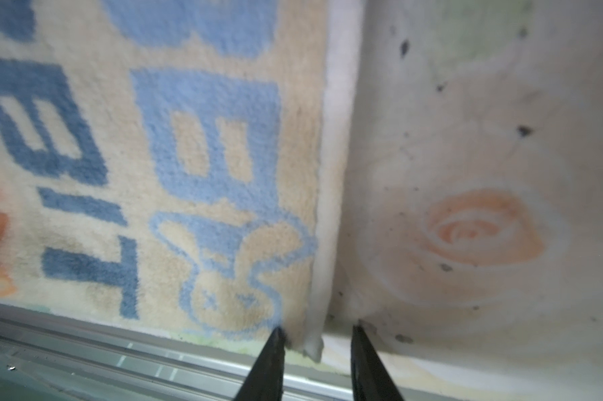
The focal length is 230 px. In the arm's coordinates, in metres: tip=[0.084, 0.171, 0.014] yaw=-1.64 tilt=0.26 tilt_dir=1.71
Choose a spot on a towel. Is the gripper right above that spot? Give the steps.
Towel: pixel (176, 120)
Where the gripper would land: (315, 335)
Gap right in the image ≈ -0.039 m
Gap up in the image ≈ 0.081 m
Image right, in the arm's axes = (cos(yaw), sin(yaw)) = (cos(-1.64), sin(-1.64)) = (-0.069, -0.998)
Image up, in the arm's axes = (-sin(yaw), cos(yaw)) = (0.998, -0.069)
Move = gap right × image right + gap up × image up = -0.039 × (-0.069, -0.998) + 0.081 × (0.998, -0.069) = (0.084, 0.033) m
Target = tip + move = (0.084, 0.171) + (0.084, 0.033) = (0.168, 0.204) m
Distance to move = √(0.084² + 0.033²) = 0.090 m
Lined up (within 0.02 m)? 0.090 ≥ 0.02, so no
